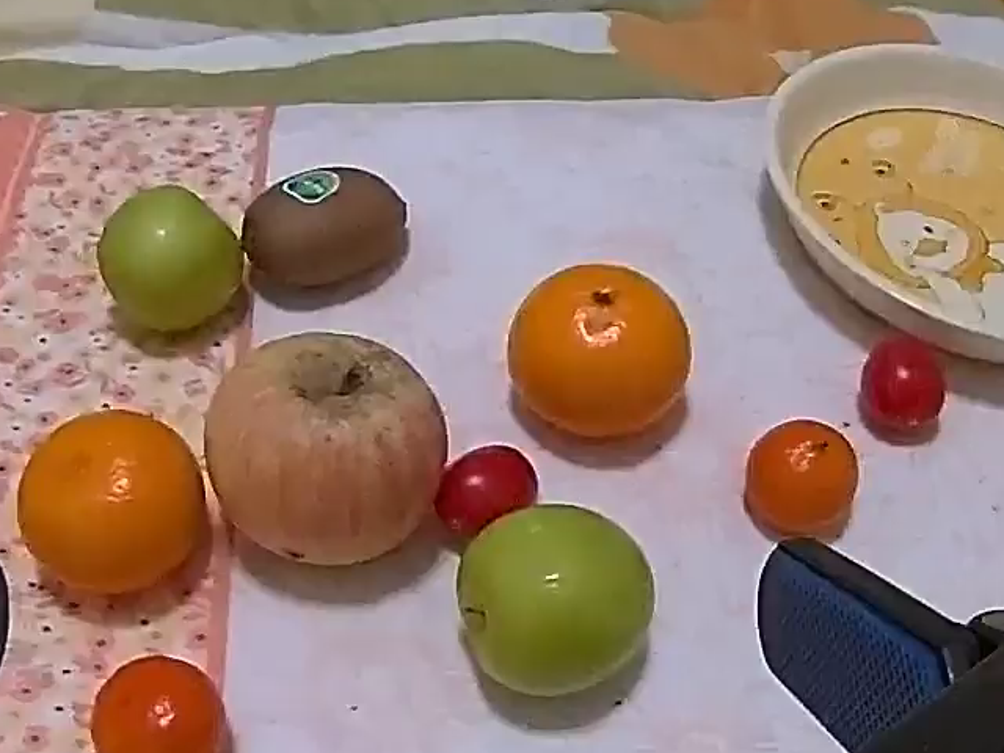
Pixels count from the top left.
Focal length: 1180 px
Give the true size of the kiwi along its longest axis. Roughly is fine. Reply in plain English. 62 millimeters or so.
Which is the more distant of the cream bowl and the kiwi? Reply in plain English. The cream bowl is farther.
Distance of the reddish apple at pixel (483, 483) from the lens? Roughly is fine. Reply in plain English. 354 millimeters, roughly.
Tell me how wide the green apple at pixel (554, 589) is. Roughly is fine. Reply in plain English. 53 millimeters, roughly.
